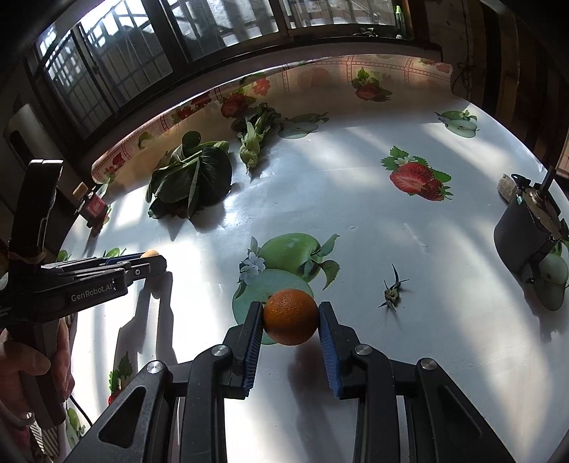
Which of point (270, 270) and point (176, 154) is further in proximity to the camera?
point (176, 154)

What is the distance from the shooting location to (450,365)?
0.319 feet

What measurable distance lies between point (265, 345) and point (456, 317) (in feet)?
0.441

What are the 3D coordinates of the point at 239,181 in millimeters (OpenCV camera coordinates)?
(-55, -85, 245)

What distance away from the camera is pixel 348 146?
23.6cm

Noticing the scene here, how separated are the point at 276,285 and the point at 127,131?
1611mm

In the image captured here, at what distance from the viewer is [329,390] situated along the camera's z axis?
11.3 centimetres

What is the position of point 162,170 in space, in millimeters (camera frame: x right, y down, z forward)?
(-155, -103, 228)

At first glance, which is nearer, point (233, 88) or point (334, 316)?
point (334, 316)

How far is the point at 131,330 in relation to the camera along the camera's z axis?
0.169 m

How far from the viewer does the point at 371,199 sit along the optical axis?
7.24 inches

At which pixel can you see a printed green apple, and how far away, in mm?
(289, 250), 175 mm

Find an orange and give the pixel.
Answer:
(291, 322)

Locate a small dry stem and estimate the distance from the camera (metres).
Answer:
(391, 294), 0.136 metres

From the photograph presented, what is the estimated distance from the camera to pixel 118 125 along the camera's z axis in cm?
96.9

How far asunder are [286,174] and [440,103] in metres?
0.349

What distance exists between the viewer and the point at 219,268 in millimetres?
183

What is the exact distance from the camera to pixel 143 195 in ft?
1.021

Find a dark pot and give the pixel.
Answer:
(522, 242)

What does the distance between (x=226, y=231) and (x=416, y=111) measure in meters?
0.353
